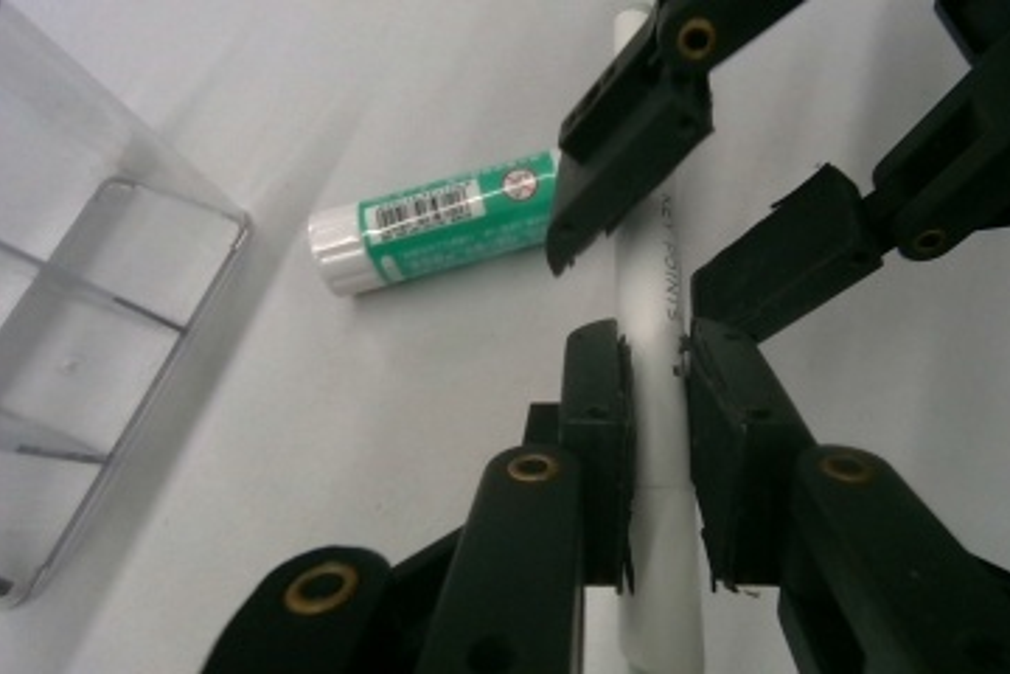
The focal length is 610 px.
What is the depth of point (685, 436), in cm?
9.1
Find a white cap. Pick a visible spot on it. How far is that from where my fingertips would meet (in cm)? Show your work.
Where the fingertips would meet: at (648, 372), depth ≈ 11.2 cm
White cap: at (340, 251), depth ≈ 16.7 cm
Forward = object depth - fingertip depth = 16.7 - 11.2 = 5.5 cm
Right of the fingertips ≈ -7.9 cm
Down from the fingertips ≈ -3.0 cm
Distance = sqrt(forward^2 + right^2 + down^2) = sqrt(5.5^2 + (-7.9)^2 + (-3.0)^2) = 10.1 cm
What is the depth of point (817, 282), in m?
0.114
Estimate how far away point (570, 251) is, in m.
0.098
